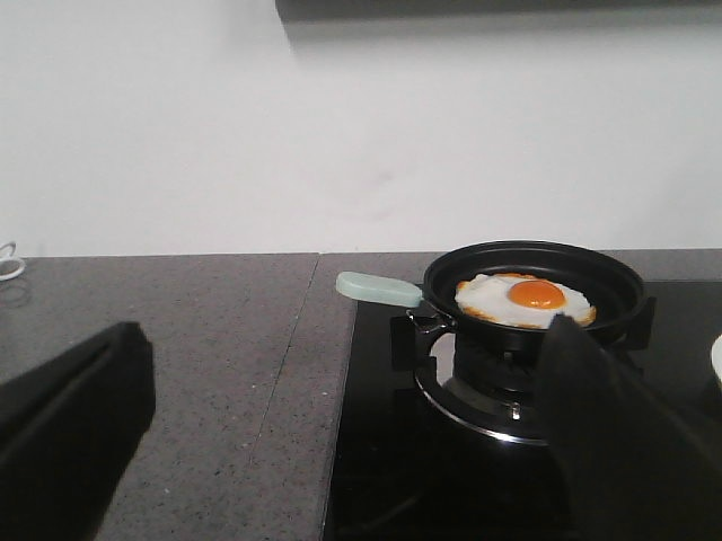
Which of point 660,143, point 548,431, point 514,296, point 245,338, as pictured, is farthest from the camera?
point 660,143

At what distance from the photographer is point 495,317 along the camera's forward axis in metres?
0.42

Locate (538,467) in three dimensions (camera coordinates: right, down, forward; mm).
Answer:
(118, 148, 372)

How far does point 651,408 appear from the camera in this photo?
0.242 ft

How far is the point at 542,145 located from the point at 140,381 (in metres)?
0.65

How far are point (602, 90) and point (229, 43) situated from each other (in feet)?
1.41

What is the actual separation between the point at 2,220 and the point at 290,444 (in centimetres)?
57.7

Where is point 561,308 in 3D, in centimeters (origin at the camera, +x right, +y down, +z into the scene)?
(15.4, 4.9, 42.9)

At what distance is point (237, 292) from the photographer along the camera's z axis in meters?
0.65

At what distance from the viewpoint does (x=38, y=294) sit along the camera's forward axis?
2.178ft

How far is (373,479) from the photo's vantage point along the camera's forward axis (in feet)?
1.21

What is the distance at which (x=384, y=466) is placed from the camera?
14.97 inches

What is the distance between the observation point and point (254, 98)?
2.176ft

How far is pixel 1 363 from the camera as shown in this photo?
53.0 cm

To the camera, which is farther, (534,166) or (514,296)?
(534,166)

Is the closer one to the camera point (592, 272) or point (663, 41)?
point (592, 272)

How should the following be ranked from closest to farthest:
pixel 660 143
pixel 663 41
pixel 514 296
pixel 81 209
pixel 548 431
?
pixel 548 431 → pixel 514 296 → pixel 663 41 → pixel 660 143 → pixel 81 209

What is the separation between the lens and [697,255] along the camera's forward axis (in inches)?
27.06

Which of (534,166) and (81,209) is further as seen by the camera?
(81,209)

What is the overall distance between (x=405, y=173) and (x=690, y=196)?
34.8 centimetres

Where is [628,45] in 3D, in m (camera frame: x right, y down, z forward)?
(0.295, -0.221, 0.617)

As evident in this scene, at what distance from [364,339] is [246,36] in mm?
370

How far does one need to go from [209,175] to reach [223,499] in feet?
1.45
